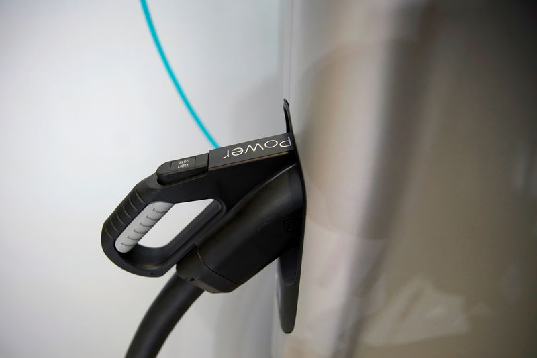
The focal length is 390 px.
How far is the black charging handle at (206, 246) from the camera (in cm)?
29.6
